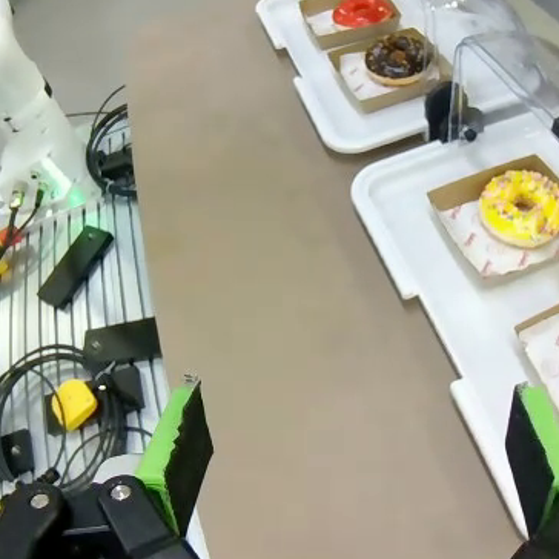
- For the yellow donut at (521, 206) to come late in a sideways sweep across the picture, which side should the sweep start on, left or right?
= left
- To grab the chocolate donut at (398, 57) from the side while staying clear of the yellow donut at (521, 206), approach from its right or left side, camera's view?
= left
- In a coordinate system for this image where y increases upward, would the chocolate donut at (398, 57) get a lower y value than the yellow donut at (521, 206)?
= no
